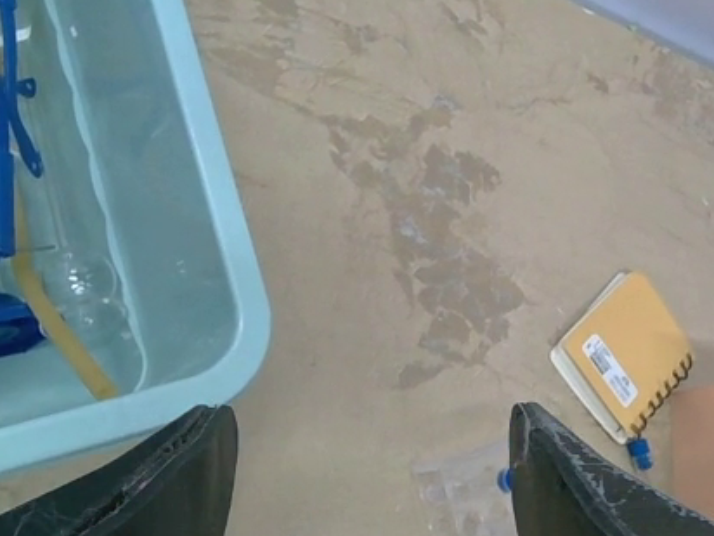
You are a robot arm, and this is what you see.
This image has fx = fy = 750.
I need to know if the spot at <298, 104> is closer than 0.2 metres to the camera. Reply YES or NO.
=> NO.
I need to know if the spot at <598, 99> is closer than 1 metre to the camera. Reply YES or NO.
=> YES.
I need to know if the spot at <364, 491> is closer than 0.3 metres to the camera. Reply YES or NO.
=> NO.
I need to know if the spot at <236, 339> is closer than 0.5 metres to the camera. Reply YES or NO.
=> YES.
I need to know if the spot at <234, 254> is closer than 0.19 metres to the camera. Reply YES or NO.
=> NO.
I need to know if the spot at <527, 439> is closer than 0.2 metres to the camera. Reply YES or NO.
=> YES.
